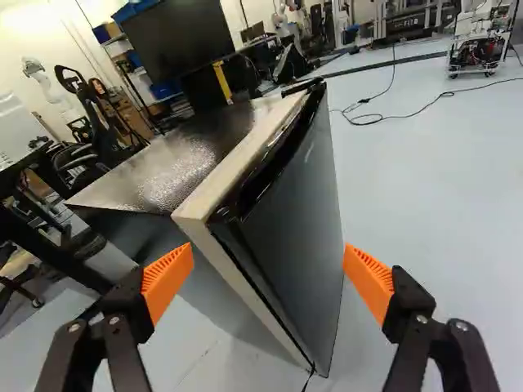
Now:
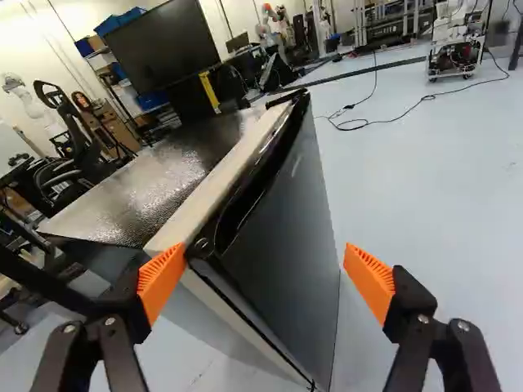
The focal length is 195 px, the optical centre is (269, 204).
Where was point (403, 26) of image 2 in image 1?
[425, 19]
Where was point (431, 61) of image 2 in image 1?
[452, 56]
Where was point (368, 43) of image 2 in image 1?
[387, 36]
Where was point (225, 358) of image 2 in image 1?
[230, 339]
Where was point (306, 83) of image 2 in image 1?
[320, 75]
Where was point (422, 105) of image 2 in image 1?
[440, 102]
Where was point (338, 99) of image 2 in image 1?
[353, 92]
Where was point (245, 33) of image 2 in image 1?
[261, 23]
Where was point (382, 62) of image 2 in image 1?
[401, 56]
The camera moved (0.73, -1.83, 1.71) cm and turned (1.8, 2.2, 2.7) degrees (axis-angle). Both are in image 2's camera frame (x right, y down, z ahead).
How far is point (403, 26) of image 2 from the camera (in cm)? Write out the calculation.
Same point in image 1: (425, 19)
Lens distortion: too large to triangulate
Depth ≈ 480.6 cm
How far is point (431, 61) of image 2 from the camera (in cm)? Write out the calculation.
Same point in image 1: (452, 56)
Lens distortion: too large to triangulate
Depth ≈ 249.9 cm
